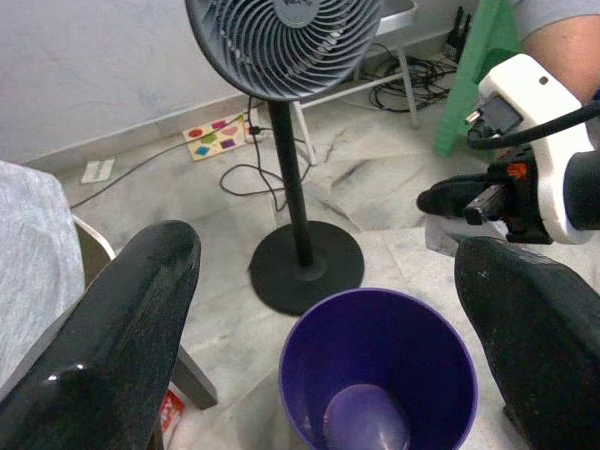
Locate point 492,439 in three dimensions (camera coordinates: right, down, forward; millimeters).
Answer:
(363, 405, 765)

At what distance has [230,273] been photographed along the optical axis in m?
1.043

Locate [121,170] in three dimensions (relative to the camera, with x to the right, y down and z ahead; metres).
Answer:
(-0.593, -0.181, 1.354)

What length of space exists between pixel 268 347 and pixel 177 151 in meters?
0.797

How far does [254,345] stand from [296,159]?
426mm

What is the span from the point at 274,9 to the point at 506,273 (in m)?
0.502

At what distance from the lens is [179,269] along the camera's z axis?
3.30 inches

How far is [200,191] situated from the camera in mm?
1254

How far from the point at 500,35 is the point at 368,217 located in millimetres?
566

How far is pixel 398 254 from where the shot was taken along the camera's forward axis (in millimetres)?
1039

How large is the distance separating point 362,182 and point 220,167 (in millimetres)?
460

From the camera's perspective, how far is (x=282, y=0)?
0.490 meters

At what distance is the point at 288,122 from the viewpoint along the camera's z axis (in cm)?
72.4

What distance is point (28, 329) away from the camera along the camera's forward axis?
0.240 meters

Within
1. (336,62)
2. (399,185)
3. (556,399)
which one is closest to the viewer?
(556,399)

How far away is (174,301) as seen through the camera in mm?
82

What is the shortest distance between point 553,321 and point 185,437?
882 millimetres

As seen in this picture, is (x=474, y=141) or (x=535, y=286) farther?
(x=474, y=141)

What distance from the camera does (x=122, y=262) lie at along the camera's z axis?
0.074 metres

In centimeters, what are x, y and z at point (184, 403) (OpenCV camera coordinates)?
(-23.8, 36.8, 83.8)

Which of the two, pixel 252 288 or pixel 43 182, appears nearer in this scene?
pixel 43 182

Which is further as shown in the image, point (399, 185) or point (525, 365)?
point (399, 185)

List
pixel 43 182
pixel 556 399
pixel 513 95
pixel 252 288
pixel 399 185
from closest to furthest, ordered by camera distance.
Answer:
pixel 556 399 → pixel 513 95 → pixel 43 182 → pixel 252 288 → pixel 399 185
